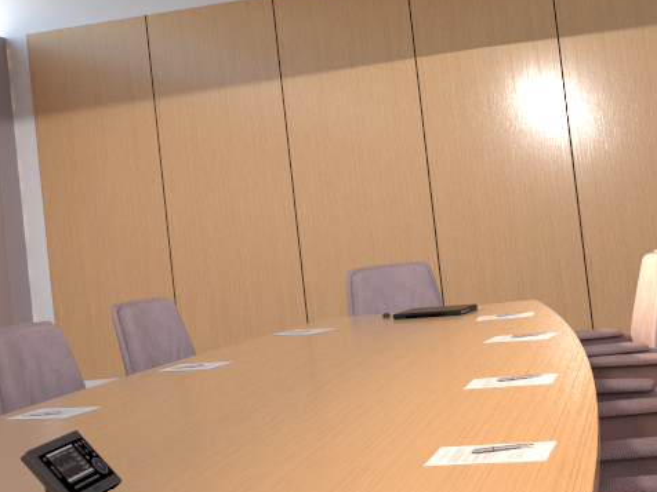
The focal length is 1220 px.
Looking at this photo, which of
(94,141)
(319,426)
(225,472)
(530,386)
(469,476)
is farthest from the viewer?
(94,141)

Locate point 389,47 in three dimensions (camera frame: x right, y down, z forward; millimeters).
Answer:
(474, -1532, 9355)

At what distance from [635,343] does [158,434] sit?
235cm

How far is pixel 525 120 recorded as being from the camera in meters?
9.12

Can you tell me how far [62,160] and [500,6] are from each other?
3793mm

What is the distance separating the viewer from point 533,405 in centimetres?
287

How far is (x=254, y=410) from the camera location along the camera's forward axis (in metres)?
3.28

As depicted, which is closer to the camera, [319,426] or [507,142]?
[319,426]

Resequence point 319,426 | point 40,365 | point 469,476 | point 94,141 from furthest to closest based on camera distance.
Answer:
point 94,141
point 40,365
point 319,426
point 469,476

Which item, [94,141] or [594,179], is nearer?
[594,179]

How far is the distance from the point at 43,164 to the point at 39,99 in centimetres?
54

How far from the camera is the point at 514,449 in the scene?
2.39m

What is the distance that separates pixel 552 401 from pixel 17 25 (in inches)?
324

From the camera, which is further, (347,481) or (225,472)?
(225,472)

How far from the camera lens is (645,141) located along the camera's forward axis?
891 cm

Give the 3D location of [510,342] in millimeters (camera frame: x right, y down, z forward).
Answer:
(612, 324, 4162)

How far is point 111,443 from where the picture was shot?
118 inches

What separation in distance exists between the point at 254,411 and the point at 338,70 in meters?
6.47

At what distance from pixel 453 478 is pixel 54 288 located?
329 inches

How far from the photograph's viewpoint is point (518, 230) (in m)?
9.18

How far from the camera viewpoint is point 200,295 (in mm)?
9853

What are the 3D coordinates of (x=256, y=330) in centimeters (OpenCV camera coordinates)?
(-57, 66, 974)

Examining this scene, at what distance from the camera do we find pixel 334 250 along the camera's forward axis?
955 cm
